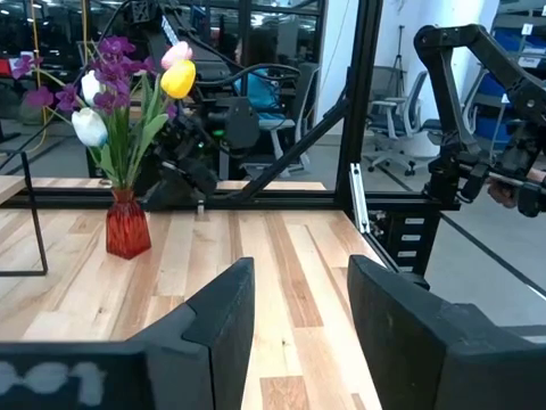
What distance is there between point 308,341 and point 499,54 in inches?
25.64

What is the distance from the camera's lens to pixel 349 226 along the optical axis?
0.743 metres

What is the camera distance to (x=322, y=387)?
37.3 centimetres

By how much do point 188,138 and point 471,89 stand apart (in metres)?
4.032

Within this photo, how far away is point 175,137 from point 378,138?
144.94 inches

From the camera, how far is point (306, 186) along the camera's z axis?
0.916 m

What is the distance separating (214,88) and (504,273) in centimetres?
238.3

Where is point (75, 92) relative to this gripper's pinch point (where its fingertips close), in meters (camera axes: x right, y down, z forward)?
(-0.252, -0.158, 0.339)

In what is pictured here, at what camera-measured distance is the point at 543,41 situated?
411.9 cm

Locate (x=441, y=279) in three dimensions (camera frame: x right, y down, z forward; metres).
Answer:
(1.007, 0.444, 2.191)

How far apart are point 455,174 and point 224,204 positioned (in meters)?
0.515

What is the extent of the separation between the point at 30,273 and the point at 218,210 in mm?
357

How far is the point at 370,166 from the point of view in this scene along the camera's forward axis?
3656mm

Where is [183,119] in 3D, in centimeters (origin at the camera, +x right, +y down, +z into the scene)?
(-13.8, -13.2, 56.7)

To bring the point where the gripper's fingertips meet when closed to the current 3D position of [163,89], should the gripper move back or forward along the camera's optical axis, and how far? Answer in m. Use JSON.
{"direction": "forward", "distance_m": 0.372}

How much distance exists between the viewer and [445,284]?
2140 mm

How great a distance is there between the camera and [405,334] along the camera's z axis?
71 millimetres

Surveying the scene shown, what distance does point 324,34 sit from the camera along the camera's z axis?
4.013 m

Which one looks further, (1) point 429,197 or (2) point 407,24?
(2) point 407,24

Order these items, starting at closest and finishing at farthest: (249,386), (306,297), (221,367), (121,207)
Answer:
(221,367)
(249,386)
(306,297)
(121,207)

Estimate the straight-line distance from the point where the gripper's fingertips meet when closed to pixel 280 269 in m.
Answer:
0.477

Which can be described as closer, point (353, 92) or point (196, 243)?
point (196, 243)

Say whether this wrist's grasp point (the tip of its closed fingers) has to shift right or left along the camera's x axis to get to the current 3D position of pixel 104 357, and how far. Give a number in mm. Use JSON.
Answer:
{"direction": "left", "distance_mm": 26}

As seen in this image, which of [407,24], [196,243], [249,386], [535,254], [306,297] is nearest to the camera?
[249,386]

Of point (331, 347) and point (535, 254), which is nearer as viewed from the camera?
point (331, 347)

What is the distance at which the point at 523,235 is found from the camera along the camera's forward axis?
9.204ft

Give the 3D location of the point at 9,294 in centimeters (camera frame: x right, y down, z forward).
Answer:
(-34.6, 11.7, 47.6)
